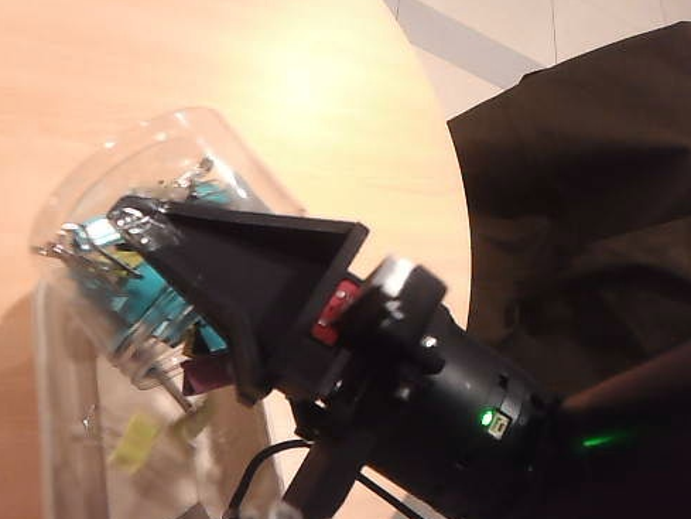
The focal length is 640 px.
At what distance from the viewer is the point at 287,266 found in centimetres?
20.7

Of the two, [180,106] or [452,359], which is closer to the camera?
[452,359]

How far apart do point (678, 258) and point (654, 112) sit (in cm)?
17.6

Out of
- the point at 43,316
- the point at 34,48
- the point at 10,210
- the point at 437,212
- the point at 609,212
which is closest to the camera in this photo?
the point at 43,316

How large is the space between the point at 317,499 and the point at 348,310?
5.8cm

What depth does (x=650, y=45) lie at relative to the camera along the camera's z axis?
79.8cm

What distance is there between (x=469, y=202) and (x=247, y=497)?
61.9 centimetres

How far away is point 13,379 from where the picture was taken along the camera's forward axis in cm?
34.0

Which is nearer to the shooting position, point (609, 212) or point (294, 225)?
point (294, 225)

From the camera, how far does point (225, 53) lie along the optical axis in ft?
1.693

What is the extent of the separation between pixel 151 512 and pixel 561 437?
23.1 cm

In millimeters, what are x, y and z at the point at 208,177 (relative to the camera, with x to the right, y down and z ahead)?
(-50, -30, 234)

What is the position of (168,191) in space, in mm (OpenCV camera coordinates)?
(-62, -24, 225)

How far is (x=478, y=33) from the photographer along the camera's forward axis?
2111 millimetres

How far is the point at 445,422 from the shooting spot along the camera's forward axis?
7.66 inches

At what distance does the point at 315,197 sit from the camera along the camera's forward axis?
49.2cm

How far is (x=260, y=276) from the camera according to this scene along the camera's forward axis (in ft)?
0.670

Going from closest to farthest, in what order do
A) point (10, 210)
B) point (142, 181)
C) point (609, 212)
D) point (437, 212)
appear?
point (142, 181) → point (10, 210) → point (437, 212) → point (609, 212)

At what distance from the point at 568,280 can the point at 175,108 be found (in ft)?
1.621

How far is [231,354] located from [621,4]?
113.59 inches

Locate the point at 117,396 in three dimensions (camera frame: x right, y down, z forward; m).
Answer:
(-0.129, 0.078, 0.357)

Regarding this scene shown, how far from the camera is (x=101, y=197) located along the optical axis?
226 millimetres
